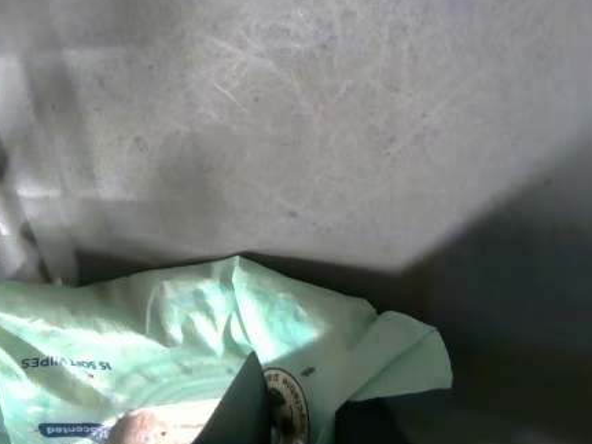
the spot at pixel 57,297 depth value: 99 millimetres
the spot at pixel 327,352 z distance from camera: 77 millimetres
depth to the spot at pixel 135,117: 91 millimetres
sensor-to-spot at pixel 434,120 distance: 70 millimetres
